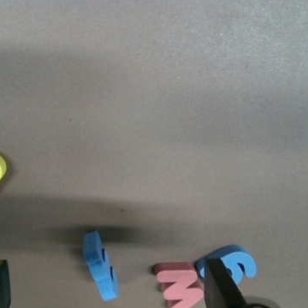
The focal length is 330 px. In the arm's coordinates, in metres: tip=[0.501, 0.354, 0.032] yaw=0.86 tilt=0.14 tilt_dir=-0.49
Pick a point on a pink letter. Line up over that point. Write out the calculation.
Pink letter: pixel (180, 287)
Spot straight below the gripper: (108, 227)
Offset right in the picture ~ 0.044 m
Offset up in the picture ~ -0.039 m
Picture right, in the arm's axes = (cos(yaw), sin(yaw)) = (cos(0.86), sin(0.86)) = (0.652, 0.758)
Picture up, in the arm's axes = (-sin(yaw), cos(yaw)) = (-0.758, 0.652)
Move = offset right * picture right + offset up * picture up = 0.044 * (0.652, 0.758) + (-0.039) * (-0.758, 0.652) = (0.058, 0.008) m
New position = tip + move = (0.501, 0.354) + (0.058, 0.008) = (0.559, 0.362) m
Distance to move = sqrt(0.058**2 + 0.008**2) = 0.059 m
Lined up before the move (within 0.02 m)? 0.059 >= 0.02, so no
